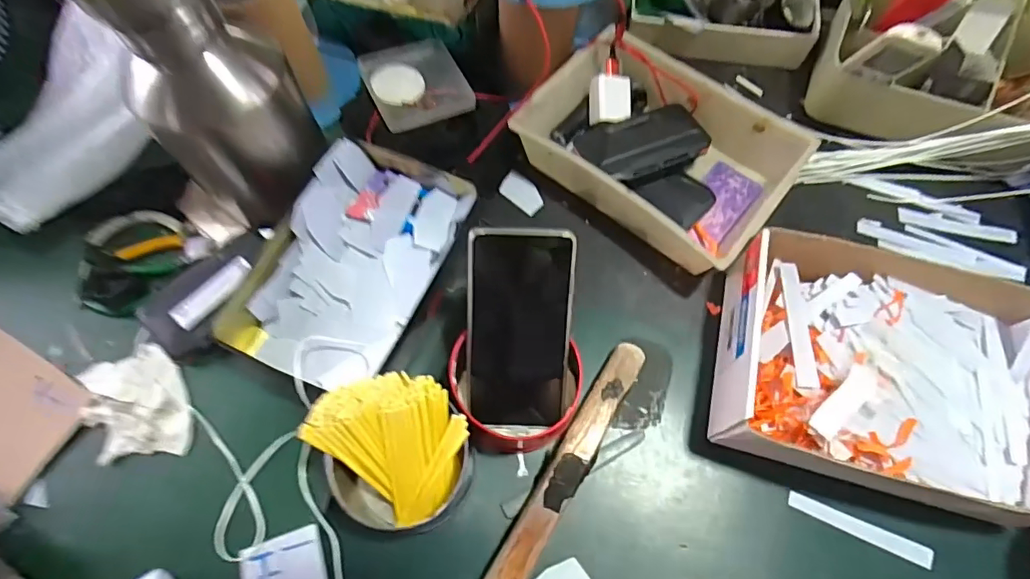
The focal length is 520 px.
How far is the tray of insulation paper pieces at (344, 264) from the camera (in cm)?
45.3
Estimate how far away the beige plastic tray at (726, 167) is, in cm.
51.3
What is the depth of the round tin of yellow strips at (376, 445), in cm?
37.8
